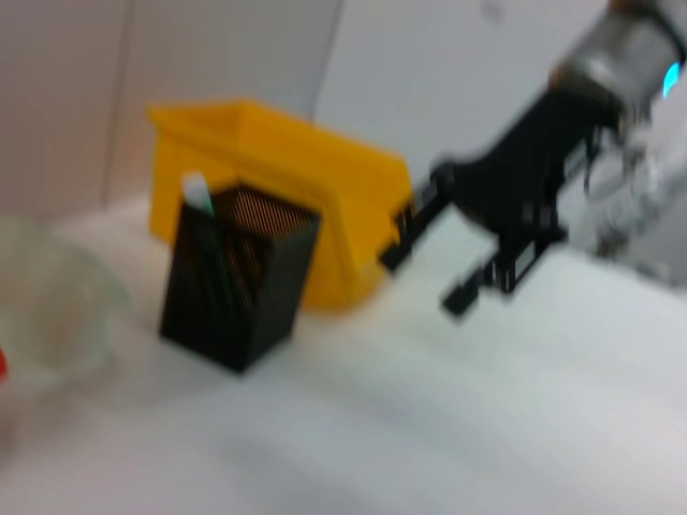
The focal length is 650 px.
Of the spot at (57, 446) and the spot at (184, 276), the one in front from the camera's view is the spot at (57, 446).
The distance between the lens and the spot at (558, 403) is 511 millimetres.
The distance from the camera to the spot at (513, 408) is 491 millimetres.
